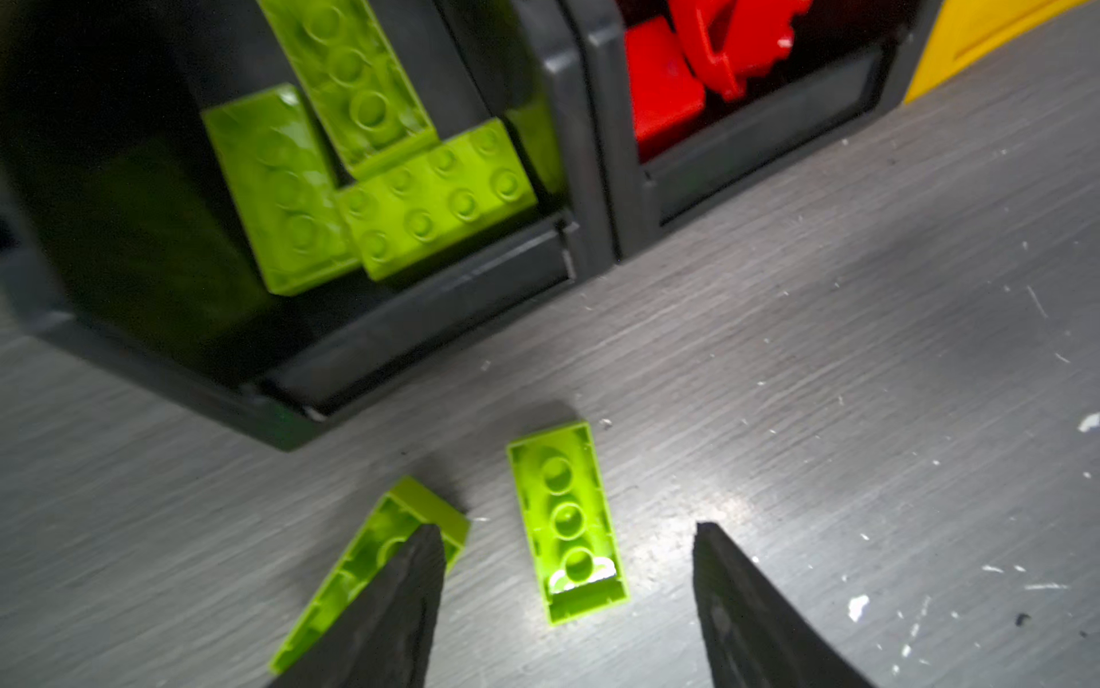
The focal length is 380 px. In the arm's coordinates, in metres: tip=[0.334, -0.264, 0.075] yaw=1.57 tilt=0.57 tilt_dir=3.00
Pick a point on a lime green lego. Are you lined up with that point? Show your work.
Lime green lego: at (563, 503)
Where the gripper would land: (549, 489)
Gap right in the picture ≈ 0.005 m
Gap up in the picture ≈ -0.004 m
Picture right, in the arm's axes = (cos(yaw), sin(yaw)) = (cos(1.57), sin(1.57)) = (0.001, 1.000)
Picture up, in the arm's axes = (-sin(yaw), cos(yaw)) = (-1.000, 0.001)
Move = gap right * picture right + gap up * picture up = 0.005 * (0.001, 1.000) + (-0.004) * (-1.000, 0.001) = (0.004, 0.005) m
Target = tip + move = (0.334, -0.264) + (0.004, 0.005) = (0.338, -0.259) m
Length of the move = sqrt(0.004^2 + 0.005^2) = 0.006 m
Lined up (within 0.02 m)? 0.006 < 0.02, so yes
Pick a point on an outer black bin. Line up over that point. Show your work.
Outer black bin: at (128, 268)
Where the gripper would land: (549, 489)
Gap right in the picture ≈ -0.107 m
Gap up in the picture ≈ 0.065 m
Picture right, in the arm's axes = (cos(yaw), sin(yaw)) = (cos(1.57), sin(1.57)) = (0.001, 1.000)
Picture up, in the arm's axes = (-sin(yaw), cos(yaw)) = (-1.000, 0.001)
Move = gap right * picture right + gap up * picture up = -0.107 * (0.001, 1.000) + 0.065 * (-1.000, 0.001) = (-0.065, -0.107) m
Target = tip + move = (0.334, -0.264) + (-0.065, -0.107) = (0.269, -0.371) m
Length of the move = sqrt((-0.065)^2 + (-0.107)^2) = 0.125 m
Lined up already (within 0.02 m)? 0.125 >= 0.02, so no
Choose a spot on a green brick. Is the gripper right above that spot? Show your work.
Green brick: at (261, 132)
Where the gripper would land: (549, 489)
Gap right in the picture ≈ -0.103 m
Gap up in the picture ≈ 0.120 m
Picture right, in the arm's axes = (cos(yaw), sin(yaw)) = (cos(1.57), sin(1.57)) = (0.001, 1.000)
Picture up, in the arm's axes = (-sin(yaw), cos(yaw)) = (-1.000, 0.001)
Move = gap right * picture right + gap up * picture up = -0.103 * (0.001, 1.000) + 0.120 * (-1.000, 0.001) = (-0.120, -0.103) m
Target = tip + move = (0.334, -0.264) + (-0.120, -0.103) = (0.214, -0.367) m
Length of the move = sqrt((-0.120)^2 + (-0.103)^2) = 0.158 m
Lined up (within 0.02 m)? 0.158 >= 0.02, so no
